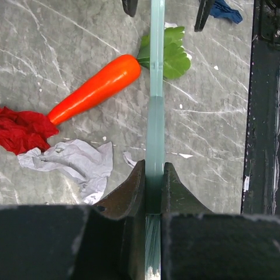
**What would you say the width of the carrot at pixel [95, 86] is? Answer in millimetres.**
38 mm, roughly.

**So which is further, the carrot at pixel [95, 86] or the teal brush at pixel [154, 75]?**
It would be the carrot.

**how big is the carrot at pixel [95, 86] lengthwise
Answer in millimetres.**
Probably 157 mm.

